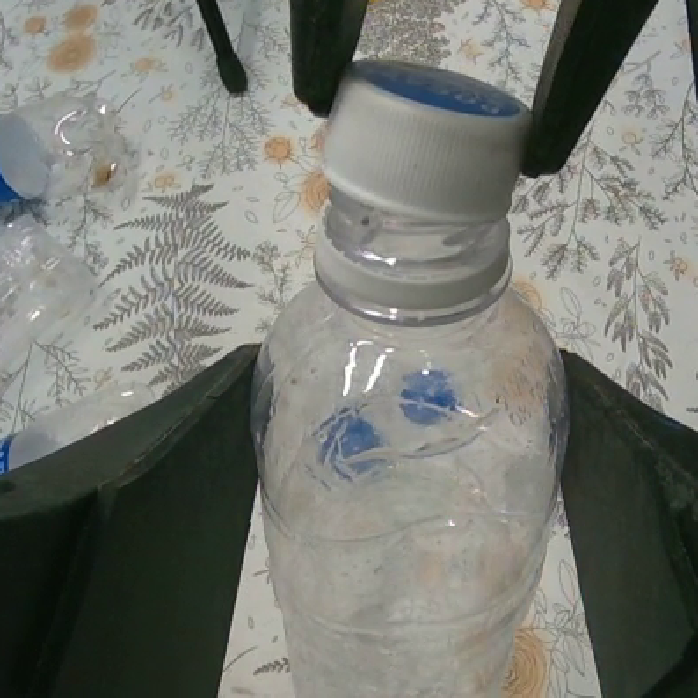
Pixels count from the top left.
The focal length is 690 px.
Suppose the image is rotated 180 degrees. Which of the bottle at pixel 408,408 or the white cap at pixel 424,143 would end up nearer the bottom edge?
the white cap
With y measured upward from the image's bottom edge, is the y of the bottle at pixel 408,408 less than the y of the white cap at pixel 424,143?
yes
